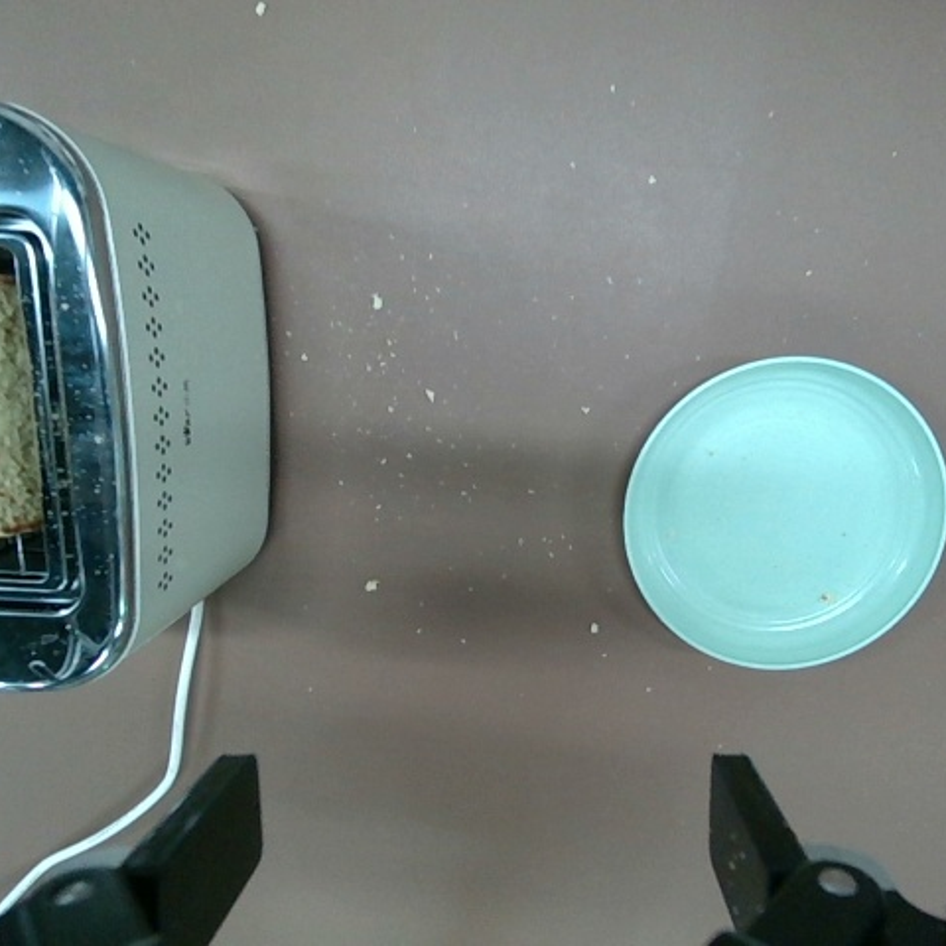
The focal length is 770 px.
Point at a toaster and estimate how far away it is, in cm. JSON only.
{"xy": [129, 255], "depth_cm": 31.7}
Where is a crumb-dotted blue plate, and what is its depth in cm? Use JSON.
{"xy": [787, 523], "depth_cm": 49.1}
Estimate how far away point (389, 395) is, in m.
0.485
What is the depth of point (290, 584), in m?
0.516
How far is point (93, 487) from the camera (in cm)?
31.4
